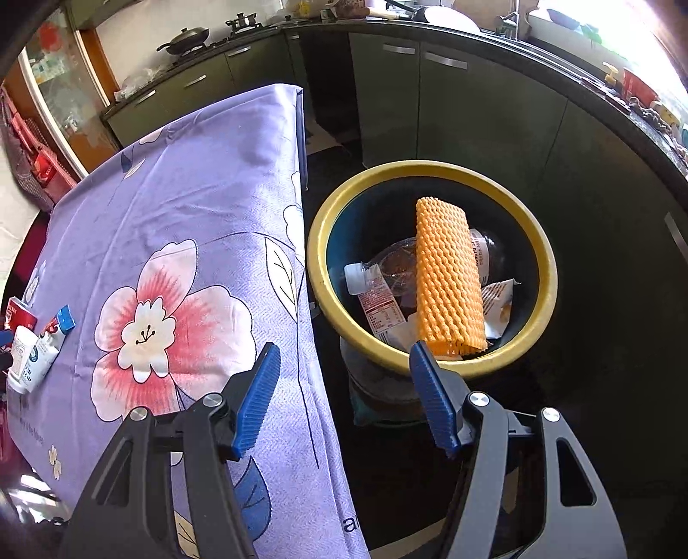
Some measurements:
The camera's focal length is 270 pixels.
Tell me if point (486, 299) is beyond 0.5 metres from the camera. Write 1 for yes and 0 for no.

0

Tell me if point (244, 223) is beyond 0.3 metres from the camera. Write 1 for yes and 0 for no.

0

Tell me if point (500, 238) is beyond 0.2 metres from the camera. Write 1 for yes and 0 for no.

1

Tell me if point (386, 335) is beyond 0.5 metres from the camera. Write 1 for yes and 0 for no.

0

